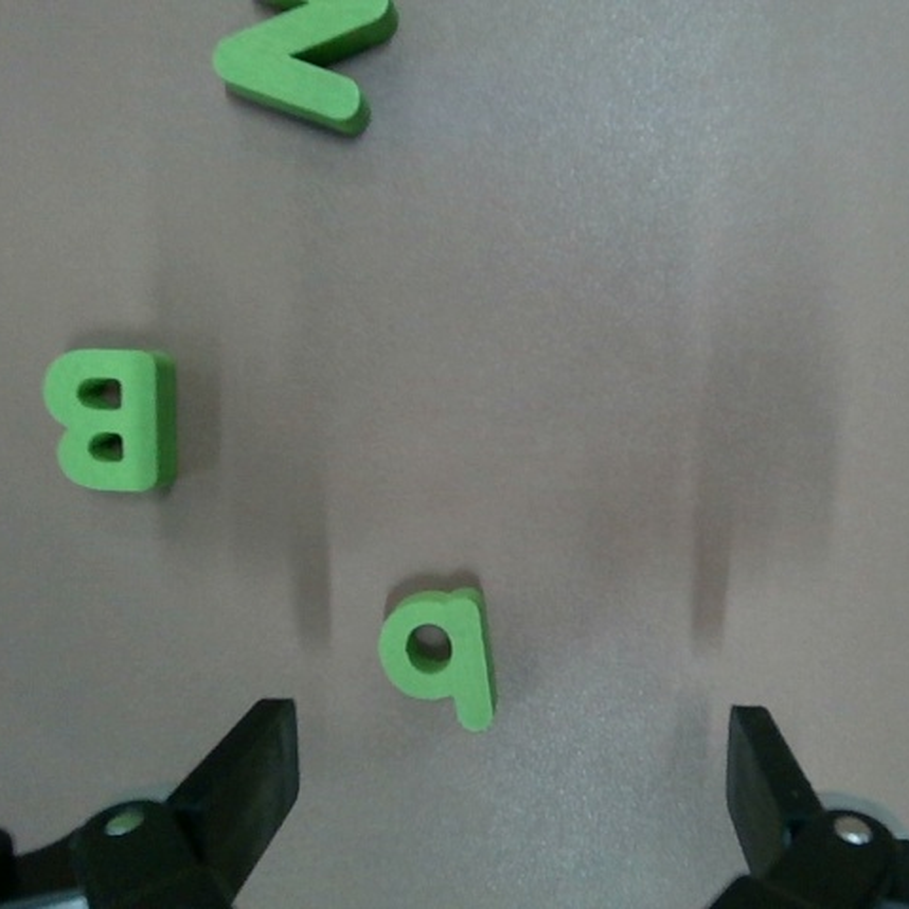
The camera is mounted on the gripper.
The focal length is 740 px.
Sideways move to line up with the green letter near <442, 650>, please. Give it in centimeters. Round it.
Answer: 2 centimeters to the left or so.
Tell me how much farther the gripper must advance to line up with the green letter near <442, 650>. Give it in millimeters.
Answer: 13 millimeters forward.
